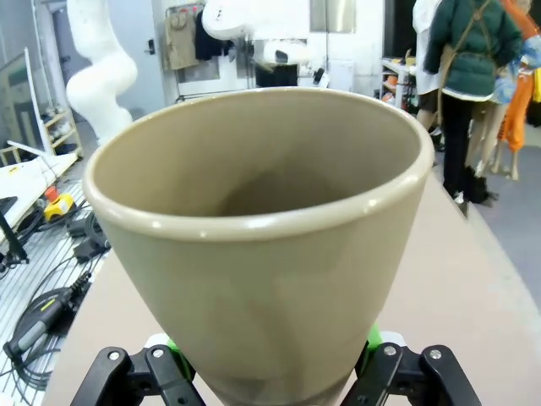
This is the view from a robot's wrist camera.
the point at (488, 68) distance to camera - 128.5 cm.
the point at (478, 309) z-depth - 31.8 cm.
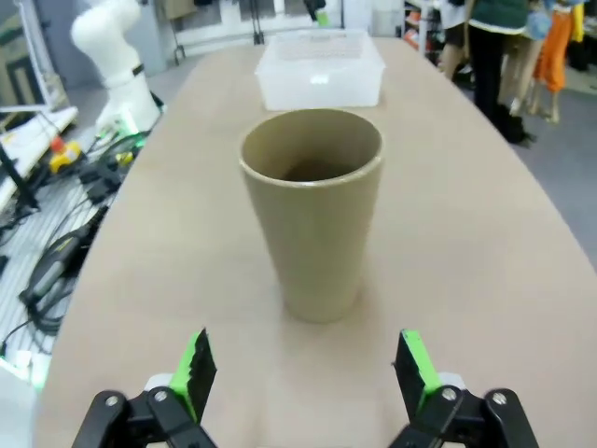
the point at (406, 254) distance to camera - 32.5 cm.
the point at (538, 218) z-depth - 34.0 cm.
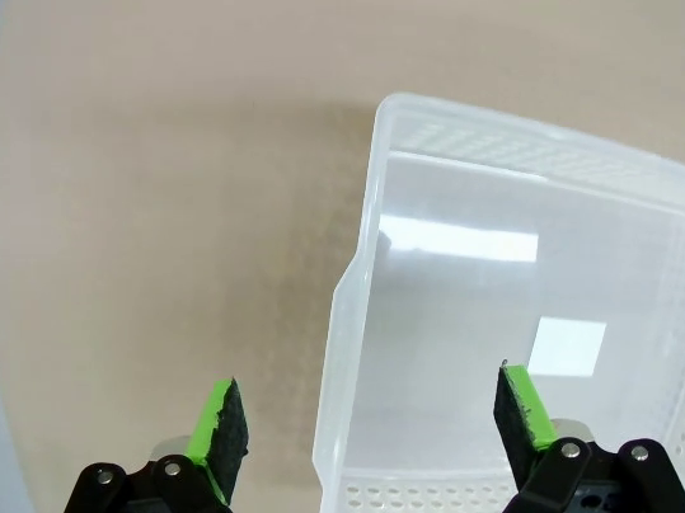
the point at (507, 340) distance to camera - 26.3 cm.
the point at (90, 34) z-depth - 20.1 cm.
